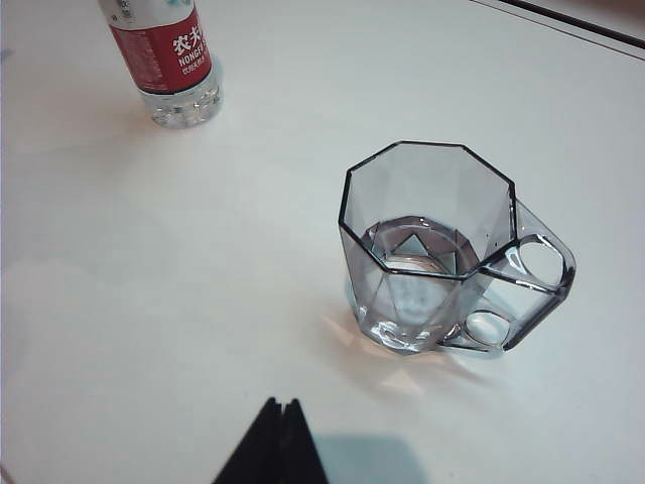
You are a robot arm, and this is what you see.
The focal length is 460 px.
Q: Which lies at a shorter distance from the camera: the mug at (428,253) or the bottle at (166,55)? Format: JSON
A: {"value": "mug"}
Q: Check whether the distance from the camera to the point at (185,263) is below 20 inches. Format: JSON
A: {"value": true}
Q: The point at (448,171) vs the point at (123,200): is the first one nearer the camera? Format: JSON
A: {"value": true}
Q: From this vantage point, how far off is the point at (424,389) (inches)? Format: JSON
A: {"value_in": 10.2}
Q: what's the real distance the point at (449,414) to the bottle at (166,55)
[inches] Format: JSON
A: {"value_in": 12.0}
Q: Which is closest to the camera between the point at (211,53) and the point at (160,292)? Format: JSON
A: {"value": "point at (160,292)"}
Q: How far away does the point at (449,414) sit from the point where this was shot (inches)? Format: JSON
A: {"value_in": 9.9}
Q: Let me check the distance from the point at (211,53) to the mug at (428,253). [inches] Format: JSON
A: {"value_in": 12.0}
